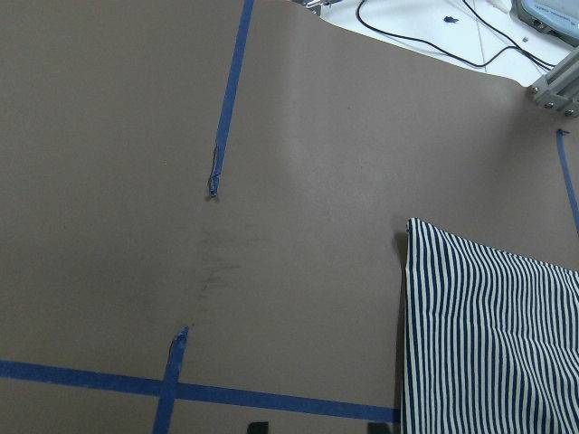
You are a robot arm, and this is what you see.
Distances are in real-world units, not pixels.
Prompt: The spot at (80, 298) to the spot at (413, 409), how far? A rough figure will do.
Response: 26 cm

Prompt: Find the distance between the spot at (246, 105) and the camera. A rough figure will do.
Response: 40 cm

Prompt: depth of the spot at (227, 122)
A rough figure will do.
Response: 38 cm

